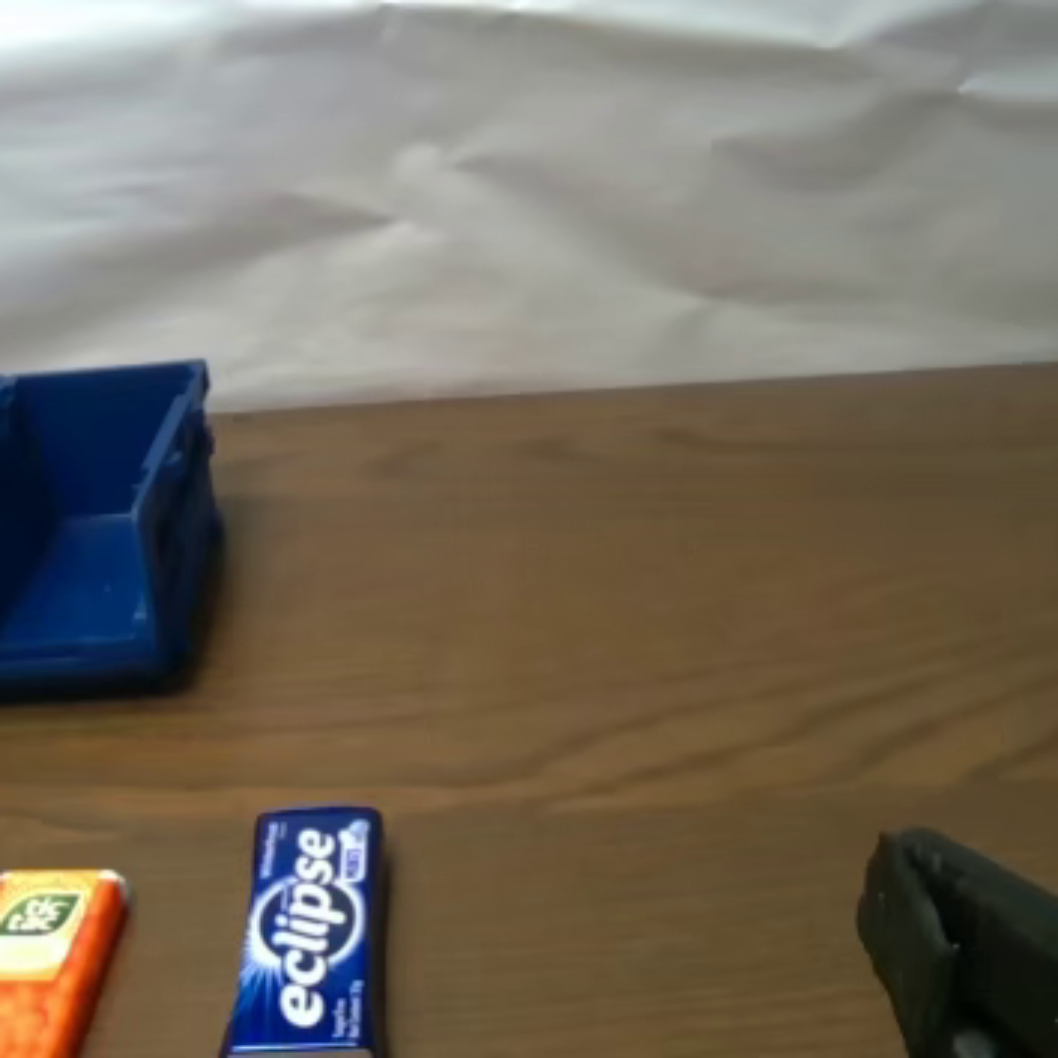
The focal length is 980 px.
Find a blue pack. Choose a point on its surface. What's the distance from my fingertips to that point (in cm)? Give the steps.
Where the fingertips would meet: at (422, 830), depth: about 9.9 cm
Blue pack: at (309, 1011), depth: about 24.0 cm
Forward = object depth - fingertip depth = 24.0 - 9.9 = 14.1 cm
Right of the fingertips: about -2.7 cm
Down from the fingertips: about 8.8 cm
Total distance = sqrt(forward^2 + right^2 + down^2) = sqrt(14.1^2 + (-2.7)^2 + 8.8^2) = 16.8 cm
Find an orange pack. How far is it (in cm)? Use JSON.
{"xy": [22, 996], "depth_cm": 25.4}
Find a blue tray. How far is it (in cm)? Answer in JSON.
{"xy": [43, 506], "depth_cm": 46.9}
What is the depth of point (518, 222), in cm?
54.3
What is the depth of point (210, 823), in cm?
32.2
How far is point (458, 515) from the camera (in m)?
0.491
